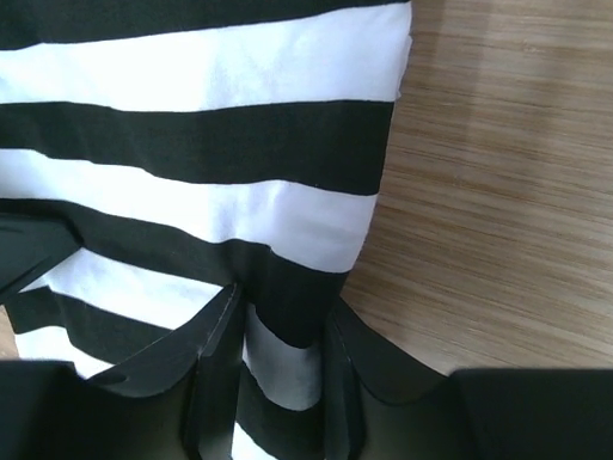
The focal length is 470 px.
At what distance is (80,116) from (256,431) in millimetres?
114

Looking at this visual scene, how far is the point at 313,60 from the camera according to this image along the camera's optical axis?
10.4 centimetres

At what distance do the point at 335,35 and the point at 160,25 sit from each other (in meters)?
0.05

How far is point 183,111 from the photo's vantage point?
4.87 inches

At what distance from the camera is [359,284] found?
144 mm

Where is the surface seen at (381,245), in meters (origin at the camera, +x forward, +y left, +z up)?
(0.136, -0.021, -0.005)

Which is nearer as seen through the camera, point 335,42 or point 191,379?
point 191,379

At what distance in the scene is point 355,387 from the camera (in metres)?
0.07

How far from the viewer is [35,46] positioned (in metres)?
0.15

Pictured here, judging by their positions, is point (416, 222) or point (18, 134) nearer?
point (416, 222)

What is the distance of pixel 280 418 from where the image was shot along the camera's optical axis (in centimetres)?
13.0

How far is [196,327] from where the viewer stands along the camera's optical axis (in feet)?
0.34

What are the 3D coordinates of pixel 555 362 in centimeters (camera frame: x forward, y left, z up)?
(12.4, -6.5, -3.5)

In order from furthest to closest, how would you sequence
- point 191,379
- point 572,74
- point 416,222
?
point 416,222 > point 572,74 > point 191,379

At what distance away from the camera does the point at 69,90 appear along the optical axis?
147mm

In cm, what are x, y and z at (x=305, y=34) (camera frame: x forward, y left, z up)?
(10.3, 0.0, 4.3)

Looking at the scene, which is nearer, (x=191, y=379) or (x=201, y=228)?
(x=191, y=379)

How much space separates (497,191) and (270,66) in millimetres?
62

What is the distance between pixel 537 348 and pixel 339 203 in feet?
0.22

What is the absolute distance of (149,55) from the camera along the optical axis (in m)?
0.12

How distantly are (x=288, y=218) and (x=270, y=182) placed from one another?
11 mm

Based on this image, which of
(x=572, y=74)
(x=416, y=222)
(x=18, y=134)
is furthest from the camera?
(x=18, y=134)

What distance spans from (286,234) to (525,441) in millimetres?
88
